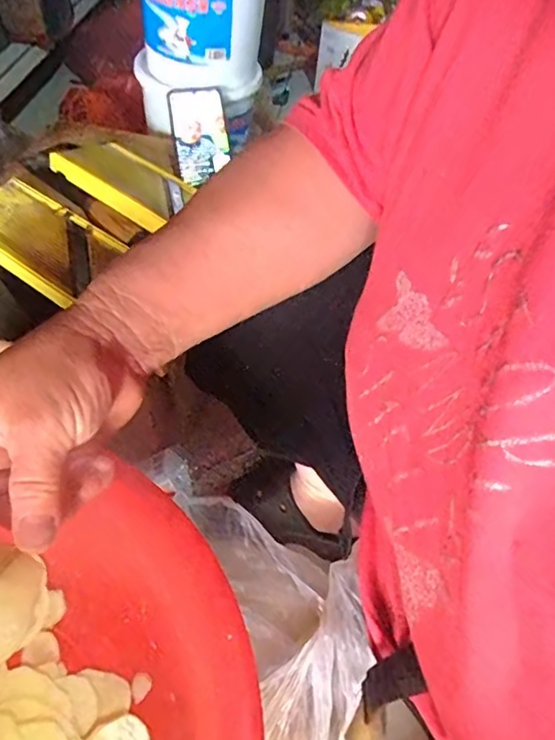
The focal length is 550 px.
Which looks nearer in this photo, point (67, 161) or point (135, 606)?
point (135, 606)

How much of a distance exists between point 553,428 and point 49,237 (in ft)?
2.076

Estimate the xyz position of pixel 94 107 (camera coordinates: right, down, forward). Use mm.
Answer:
(-358, -514, 1073)

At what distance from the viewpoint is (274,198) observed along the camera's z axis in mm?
322

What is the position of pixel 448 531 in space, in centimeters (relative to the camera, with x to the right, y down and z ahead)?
(6.1, 5.7, 19.5)

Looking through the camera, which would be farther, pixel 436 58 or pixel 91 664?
pixel 91 664

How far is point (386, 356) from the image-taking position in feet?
0.802

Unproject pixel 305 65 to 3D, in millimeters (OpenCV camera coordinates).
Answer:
(92, -988, 1777)

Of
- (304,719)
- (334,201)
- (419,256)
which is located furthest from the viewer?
(304,719)

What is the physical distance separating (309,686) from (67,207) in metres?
0.588

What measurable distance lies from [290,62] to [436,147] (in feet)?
5.832

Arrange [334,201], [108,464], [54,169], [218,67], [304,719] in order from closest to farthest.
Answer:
[108,464]
[334,201]
[304,719]
[54,169]
[218,67]

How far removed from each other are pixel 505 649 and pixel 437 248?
0.148m

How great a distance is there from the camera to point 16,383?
0.249 meters

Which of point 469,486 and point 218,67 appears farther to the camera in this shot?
point 218,67

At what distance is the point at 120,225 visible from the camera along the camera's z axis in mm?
632

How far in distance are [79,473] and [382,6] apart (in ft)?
5.267

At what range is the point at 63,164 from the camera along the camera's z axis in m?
0.711

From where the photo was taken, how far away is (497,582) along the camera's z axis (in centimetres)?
17.0

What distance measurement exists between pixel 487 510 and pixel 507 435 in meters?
0.025

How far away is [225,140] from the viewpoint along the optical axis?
763 mm

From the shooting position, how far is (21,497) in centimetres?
24.5

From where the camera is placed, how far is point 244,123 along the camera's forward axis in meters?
0.895
